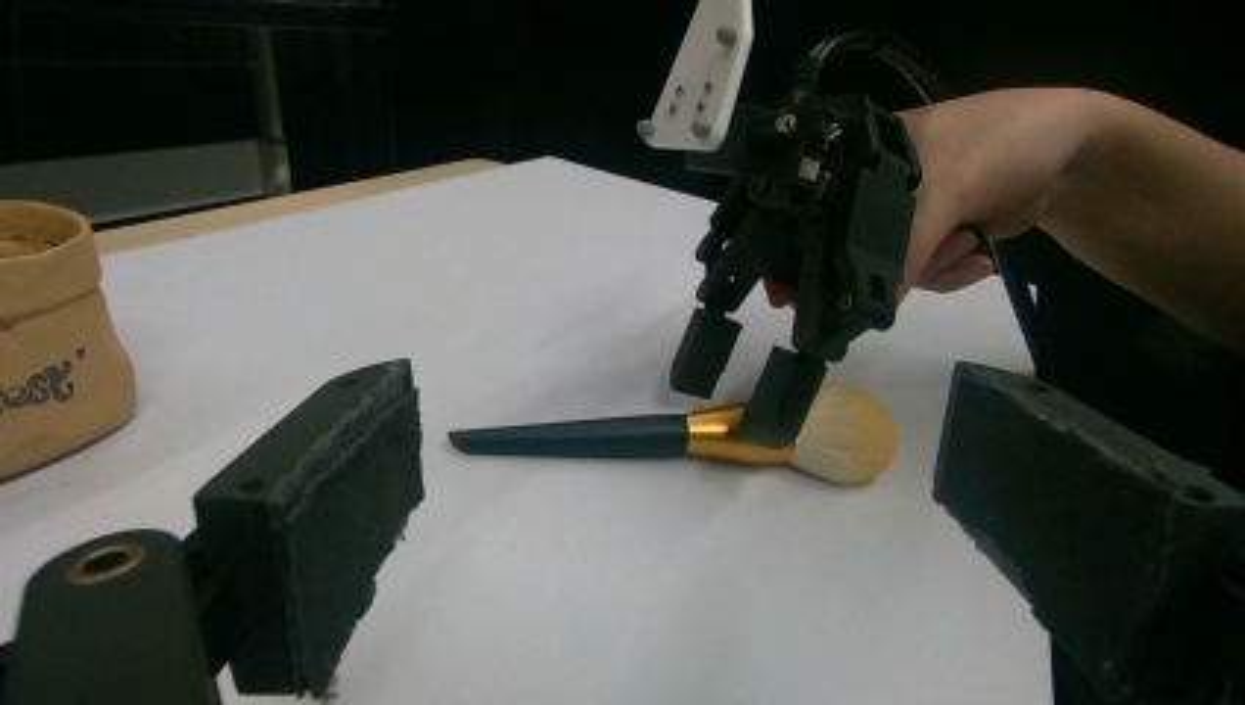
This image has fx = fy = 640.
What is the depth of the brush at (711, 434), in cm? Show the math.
Physical size ≈ 18.7 cm
Endpoints: (450, 434), (897, 434)
Apparent size = 897 - 450 = 447 px
Distance = focal length · physical size / apparent size = 640 · 18.7 / 447 = 26.8 cm
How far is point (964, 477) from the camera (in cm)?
9.0
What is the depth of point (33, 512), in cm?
20.8
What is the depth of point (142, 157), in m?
1.583
